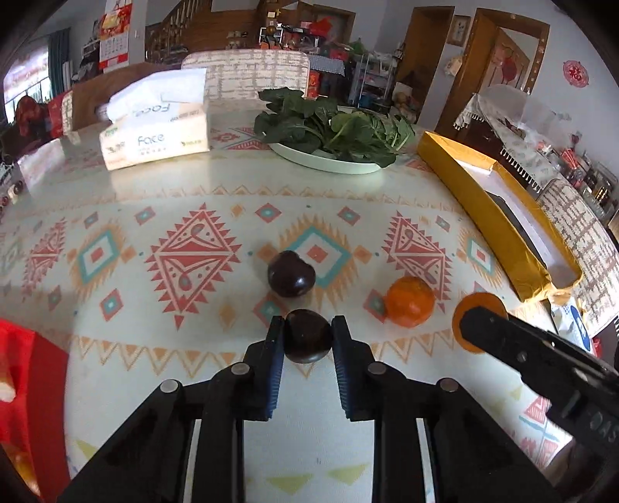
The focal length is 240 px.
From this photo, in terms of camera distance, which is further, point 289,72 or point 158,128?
point 289,72

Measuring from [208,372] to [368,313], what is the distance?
0.343ft

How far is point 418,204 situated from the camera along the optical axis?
0.24m

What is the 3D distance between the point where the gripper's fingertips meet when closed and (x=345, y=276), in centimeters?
5.0

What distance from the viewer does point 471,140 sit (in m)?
1.20

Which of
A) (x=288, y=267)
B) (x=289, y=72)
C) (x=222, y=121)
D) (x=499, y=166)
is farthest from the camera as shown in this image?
(x=289, y=72)

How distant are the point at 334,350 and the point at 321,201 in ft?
0.49

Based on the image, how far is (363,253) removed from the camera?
0.599ft

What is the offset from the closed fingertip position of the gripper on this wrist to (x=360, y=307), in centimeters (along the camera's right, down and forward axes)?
(3.4, -0.4, 2.1)

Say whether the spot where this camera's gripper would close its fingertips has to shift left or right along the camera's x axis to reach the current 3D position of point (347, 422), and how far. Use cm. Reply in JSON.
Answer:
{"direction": "right", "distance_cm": 2.1}

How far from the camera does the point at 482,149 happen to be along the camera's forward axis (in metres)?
1.11

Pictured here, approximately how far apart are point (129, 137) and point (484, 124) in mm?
1774

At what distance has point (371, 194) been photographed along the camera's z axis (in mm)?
239

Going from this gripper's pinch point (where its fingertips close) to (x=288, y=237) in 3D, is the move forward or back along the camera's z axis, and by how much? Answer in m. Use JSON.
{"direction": "forward", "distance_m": 0.049}

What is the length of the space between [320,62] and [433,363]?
9.217ft

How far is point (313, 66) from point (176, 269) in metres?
2.75

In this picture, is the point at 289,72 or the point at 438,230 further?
the point at 289,72

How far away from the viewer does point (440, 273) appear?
183mm

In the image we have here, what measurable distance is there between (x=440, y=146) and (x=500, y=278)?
213mm

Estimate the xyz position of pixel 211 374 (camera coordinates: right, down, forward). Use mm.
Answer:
(-52, 61, 110)

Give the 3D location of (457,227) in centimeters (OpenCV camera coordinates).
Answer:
(17.1, -3.8, 23.3)

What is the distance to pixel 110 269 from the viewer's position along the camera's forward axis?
0.13 m

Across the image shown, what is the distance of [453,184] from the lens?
277 millimetres

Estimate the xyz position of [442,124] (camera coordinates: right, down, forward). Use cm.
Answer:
(148.4, -151.6, 201.7)

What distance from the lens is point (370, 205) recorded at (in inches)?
8.87

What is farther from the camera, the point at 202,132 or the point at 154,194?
the point at 202,132

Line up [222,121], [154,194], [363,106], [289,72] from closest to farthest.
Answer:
[154,194], [222,121], [289,72], [363,106]
